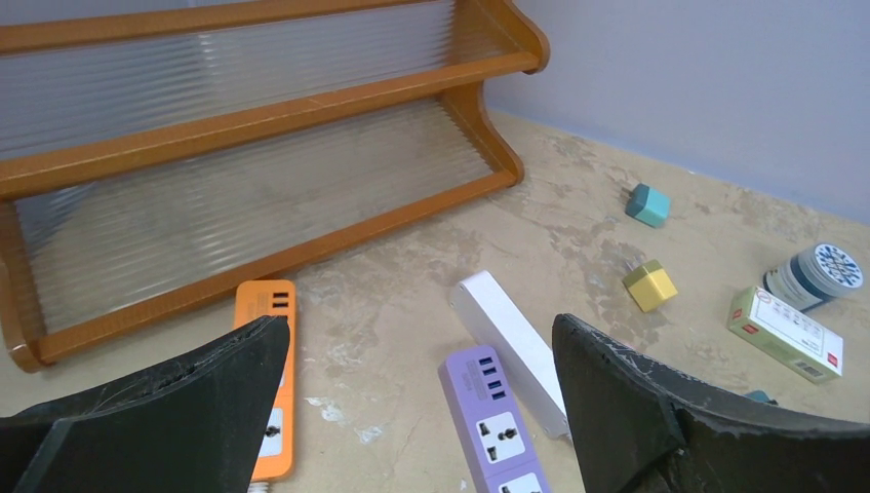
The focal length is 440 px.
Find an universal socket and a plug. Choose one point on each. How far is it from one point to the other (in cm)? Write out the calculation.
Universal socket: at (497, 324), depth ~ 39.2 cm
Plug: at (647, 207), depth ~ 55.0 cm
Offset in the image plane ~ 24.0 cm
Depth offset = 55.0 - 39.2 = 15.8 cm
Total distance = sqrt(offset in the image plane**2 + depth offset**2) = sqrt(24.0**2 + 15.8**2) = 28.7 cm
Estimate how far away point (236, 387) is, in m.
0.111
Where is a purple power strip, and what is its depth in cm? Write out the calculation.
Position in the image: (487, 420)
Edges: (460, 438), (520, 415)
Span in pixels = sqrt((520 - 460)**2 + (438 - 415)**2) = 64 px
Real span ~ 5.4 cm
Depth = focal length * real span / span in pixels = 440 * 5.4 / 64 = 37.1 cm
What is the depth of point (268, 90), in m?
0.433
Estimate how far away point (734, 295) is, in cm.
53.9
